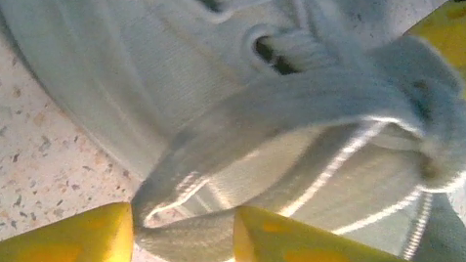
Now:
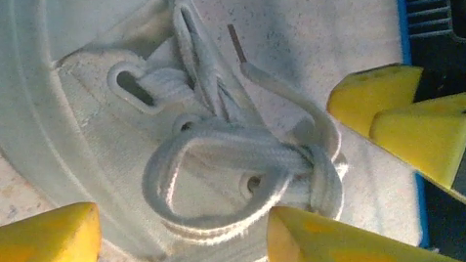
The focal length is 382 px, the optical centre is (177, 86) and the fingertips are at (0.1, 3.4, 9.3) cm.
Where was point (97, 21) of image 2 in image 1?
out of view
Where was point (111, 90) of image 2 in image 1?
out of view
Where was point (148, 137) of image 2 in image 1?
[208, 53]
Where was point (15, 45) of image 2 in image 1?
out of view
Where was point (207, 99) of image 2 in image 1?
[290, 4]
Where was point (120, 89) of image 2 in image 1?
out of view
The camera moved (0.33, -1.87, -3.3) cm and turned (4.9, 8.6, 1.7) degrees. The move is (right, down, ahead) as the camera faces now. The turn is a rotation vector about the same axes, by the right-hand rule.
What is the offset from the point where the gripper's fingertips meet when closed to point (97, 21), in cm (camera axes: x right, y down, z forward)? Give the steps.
In image 1: out of view, so can't triangulate
Estimated depth ~ 12.8 cm
Right of the camera = (x - centre x) * depth / focal length = (97 - 177) * 12.8 / 382 = -2.7 cm
Down from the camera = (y - centre y) * depth / focal length = (21 - 86) * 12.8 / 382 = -2.2 cm
Offset = (right, down, depth) - fingertips = (-2.7, -2.2, 12.8) - (0.1, 3.4, 9.3) = (-2.8, -5.6, 3.5) cm
Between the fingers? no
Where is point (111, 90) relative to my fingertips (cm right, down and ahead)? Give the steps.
In image 1: out of view, so can't triangulate
Estimated depth ~ 13.3 cm
Right of the camera = (x - centre x) * depth / focal length = (111 - 177) * 13.3 / 382 = -2.3 cm
Down from the camera = (y - centre y) * depth / focal length = (90 - 86) * 13.3 / 382 = 0.1 cm
Offset = (right, down, depth) - fingertips = (-2.3, 0.1, 13.3) - (0.1, 3.4, 9.3) = (-2.4, -3.3, 4.0) cm
Between the fingers? no
